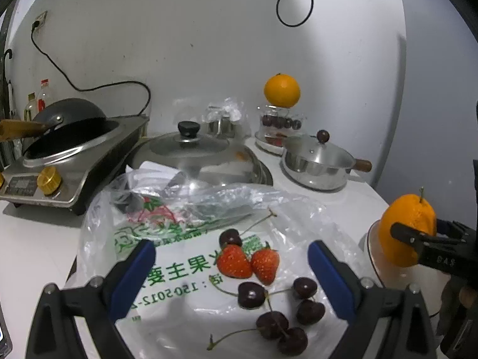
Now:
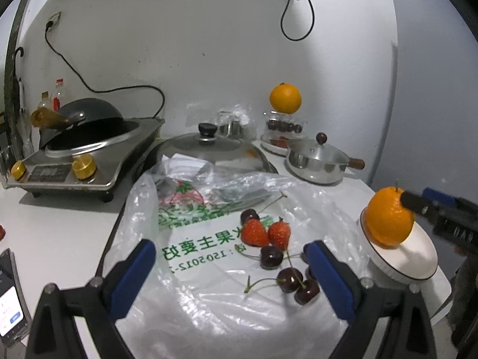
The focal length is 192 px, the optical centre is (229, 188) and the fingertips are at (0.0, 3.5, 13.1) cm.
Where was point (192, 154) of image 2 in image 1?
[168, 161]
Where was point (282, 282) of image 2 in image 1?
[261, 329]
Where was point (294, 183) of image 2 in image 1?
[286, 198]
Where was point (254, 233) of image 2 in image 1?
[231, 265]
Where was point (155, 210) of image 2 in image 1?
[111, 236]
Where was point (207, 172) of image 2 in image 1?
[179, 184]
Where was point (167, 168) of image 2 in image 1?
[132, 181]
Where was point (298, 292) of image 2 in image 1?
[280, 342]
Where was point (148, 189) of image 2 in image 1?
[103, 211]
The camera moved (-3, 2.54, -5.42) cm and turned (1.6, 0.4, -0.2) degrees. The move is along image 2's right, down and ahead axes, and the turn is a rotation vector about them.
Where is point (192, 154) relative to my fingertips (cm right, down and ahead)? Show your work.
Match in image 1: (168, 161)
Lens distortion: too large to triangulate
Estimated depth ≈ 34.6 cm
Right of the camera ≈ -6.8 cm
Down from the camera ≈ -6.3 cm
Offset = (right, down, depth) − fingertips = (-6.8, -6.3, 34.6) − (0.0, 3.5, 13.1) = (-6.8, -9.8, 21.5) cm
Between the fingers? no
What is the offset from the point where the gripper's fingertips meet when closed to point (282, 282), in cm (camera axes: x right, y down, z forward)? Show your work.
Match in image 1: (261, 329)
Lens distortion: too large to triangulate
Estimated depth ≈ 18.1 cm
Right of the camera ≈ 5.6 cm
Down from the camera ≈ 9.9 cm
Offset = (right, down, depth) − fingertips = (5.6, 9.9, 18.1) − (0.0, 3.5, 13.1) = (5.6, 6.4, 5.0) cm
Between the fingers? no
